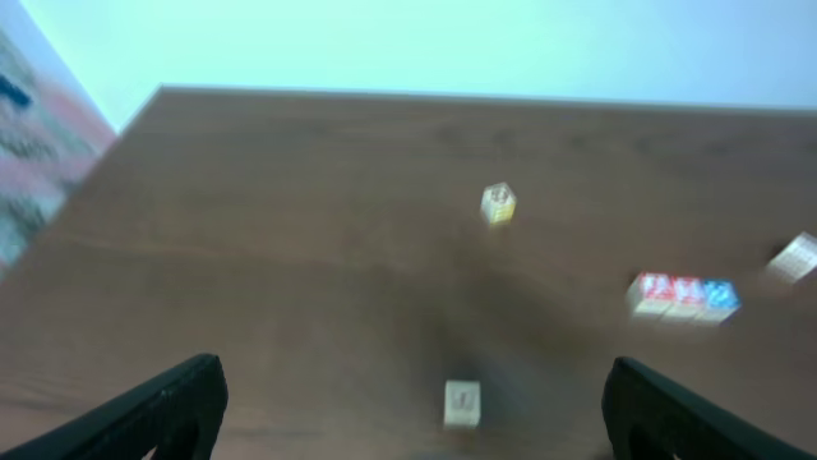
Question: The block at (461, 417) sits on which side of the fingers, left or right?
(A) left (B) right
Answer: B

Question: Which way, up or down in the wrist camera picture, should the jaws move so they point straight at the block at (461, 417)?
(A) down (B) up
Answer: A

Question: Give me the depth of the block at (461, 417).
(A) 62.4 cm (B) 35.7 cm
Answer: B

